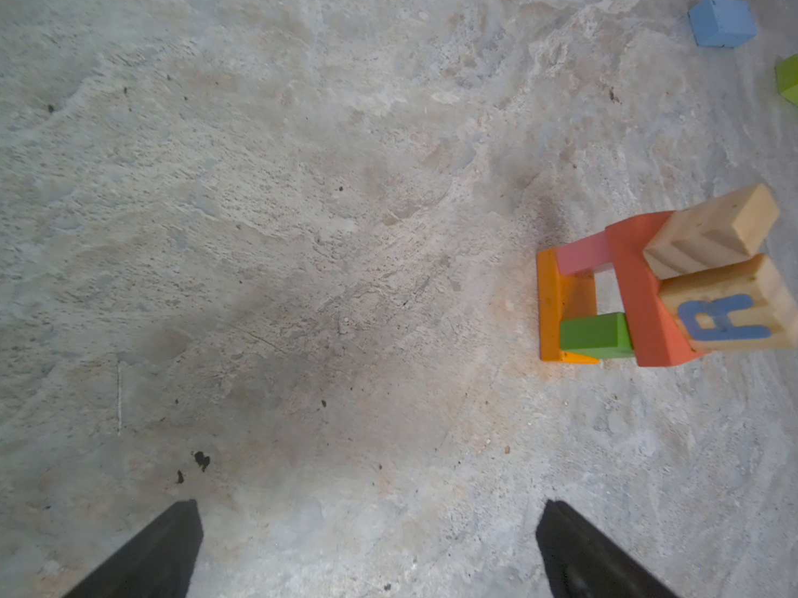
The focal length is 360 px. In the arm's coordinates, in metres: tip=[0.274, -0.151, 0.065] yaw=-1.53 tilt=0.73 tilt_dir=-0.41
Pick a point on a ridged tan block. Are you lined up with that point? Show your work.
Ridged tan block: pixel (713, 233)
Where the gripper would land if lowered vertically: (313, 470)
Gap right in the image ≈ 0.119 m
Gap up in the image ≈ 0.080 m
Image right, in the arm's axes = (cos(yaw), sin(yaw)) = (cos(-1.53), sin(-1.53)) = (0.041, -0.999)
Image up, in the arm's axes = (-sin(yaw), cos(yaw)) = (0.999, 0.041)
Move = gap right * image right + gap up * image up = 0.119 * (0.041, -0.999) + 0.080 * (0.999, 0.041) = (0.085, -0.116) m
Goal = tip + move = (0.274, -0.151) + (0.085, -0.116) = (0.359, -0.267) m
Length of the move = sqrt(0.085^2 + (-0.116)^2) = 0.144 m
Lined up (within 0.02 m)? 0.144 >= 0.02, so no
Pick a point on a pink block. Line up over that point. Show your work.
Pink block: pixel (584, 256)
Where the gripper would land if lowered vertically: (313, 470)
Gap right in the image ≈ 0.127 m
Gap up in the image ≈ 0.090 m
Image right, in the arm's axes = (cos(yaw), sin(yaw)) = (cos(-1.53), sin(-1.53)) = (0.041, -0.999)
Image up, in the arm's axes = (-sin(yaw), cos(yaw)) = (0.999, 0.041)
Move = gap right * image right + gap up * image up = 0.127 * (0.041, -0.999) + 0.090 * (0.999, 0.041) = (0.095, -0.123) m
Goal = tip + move = (0.274, -0.151) + (0.095, -0.123) = (0.369, -0.274) m
Length of the move = sqrt(0.095^2 + (-0.123)^2) = 0.155 m
Already lined up (within 0.02 m)? 0.155 >= 0.02, so no
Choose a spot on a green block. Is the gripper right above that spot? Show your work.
Green block: pixel (594, 337)
Where the gripper would land if lowered vertically: (313, 470)
Gap right in the image ≈ 0.124 m
Gap up in the image ≈ 0.052 m
Image right, in the arm's axes = (cos(yaw), sin(yaw)) = (cos(-1.53), sin(-1.53)) = (0.041, -0.999)
Image up, in the arm's axes = (-sin(yaw), cos(yaw)) = (0.999, 0.041)
Move = gap right * image right + gap up * image up = 0.124 * (0.041, -0.999) + 0.052 * (0.999, 0.041) = (0.057, -0.122) m
Goal = tip + move = (0.274, -0.151) + (0.057, -0.122) = (0.331, -0.273) m
Length of the move = sqrt(0.057^2 + (-0.122)^2) = 0.135 m
Lined up (within 0.02 m)? 0.135 >= 0.02, so no
